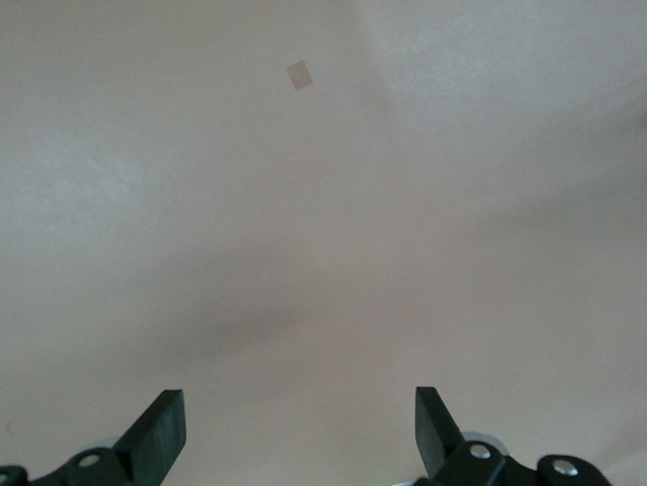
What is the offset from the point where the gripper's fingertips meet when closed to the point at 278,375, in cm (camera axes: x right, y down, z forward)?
(-6.2, 12.9, 42.2)

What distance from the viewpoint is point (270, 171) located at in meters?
0.52

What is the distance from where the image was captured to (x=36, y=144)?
0.51 meters

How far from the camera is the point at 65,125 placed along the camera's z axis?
0.50m

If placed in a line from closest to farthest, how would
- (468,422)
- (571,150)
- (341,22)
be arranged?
(341,22)
(571,150)
(468,422)

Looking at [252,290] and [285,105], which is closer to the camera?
[285,105]

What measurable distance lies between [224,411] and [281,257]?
262 mm

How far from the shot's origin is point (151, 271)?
549 mm

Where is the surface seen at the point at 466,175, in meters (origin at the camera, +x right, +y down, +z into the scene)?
(0.186, -0.095, 0.519)

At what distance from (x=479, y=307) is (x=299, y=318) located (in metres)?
0.26

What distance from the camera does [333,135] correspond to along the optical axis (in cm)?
50.7

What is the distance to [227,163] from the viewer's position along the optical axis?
51.5cm

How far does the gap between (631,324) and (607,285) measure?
0.249 feet

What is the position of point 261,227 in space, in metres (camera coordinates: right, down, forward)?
(-0.089, -0.027, 0.535)

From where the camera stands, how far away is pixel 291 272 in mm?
550

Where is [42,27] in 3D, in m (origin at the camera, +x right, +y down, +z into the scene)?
(-0.347, -0.268, 0.477)

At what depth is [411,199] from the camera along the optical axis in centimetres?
52.7

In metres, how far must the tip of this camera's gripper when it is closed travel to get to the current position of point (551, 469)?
0.10

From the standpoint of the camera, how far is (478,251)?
0.54 m

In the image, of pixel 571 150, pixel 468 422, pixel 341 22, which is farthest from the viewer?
pixel 468 422

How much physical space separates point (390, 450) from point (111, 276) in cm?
49.6

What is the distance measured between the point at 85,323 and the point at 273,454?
0.35 meters

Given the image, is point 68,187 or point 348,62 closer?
point 348,62

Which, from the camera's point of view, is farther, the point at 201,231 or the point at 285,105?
the point at 201,231

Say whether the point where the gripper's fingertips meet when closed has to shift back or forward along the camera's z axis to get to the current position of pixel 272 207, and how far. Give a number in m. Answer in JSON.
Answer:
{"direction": "forward", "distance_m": 0.364}

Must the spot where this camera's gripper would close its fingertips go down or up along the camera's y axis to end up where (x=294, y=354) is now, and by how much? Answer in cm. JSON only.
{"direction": "down", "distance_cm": 9.6}

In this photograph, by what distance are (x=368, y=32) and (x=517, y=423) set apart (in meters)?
0.60
